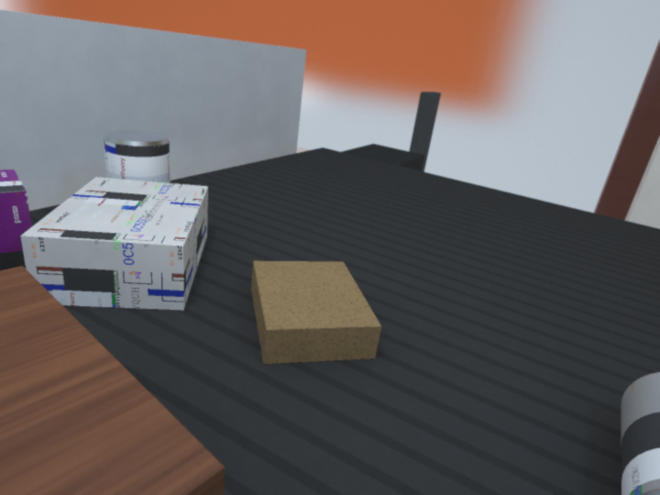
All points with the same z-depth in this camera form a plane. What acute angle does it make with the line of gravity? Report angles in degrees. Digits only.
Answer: 23
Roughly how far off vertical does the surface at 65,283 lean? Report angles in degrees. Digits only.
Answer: 0
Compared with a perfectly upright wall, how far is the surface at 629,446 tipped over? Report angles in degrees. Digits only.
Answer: 8
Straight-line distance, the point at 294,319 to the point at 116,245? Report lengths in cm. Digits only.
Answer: 16.4
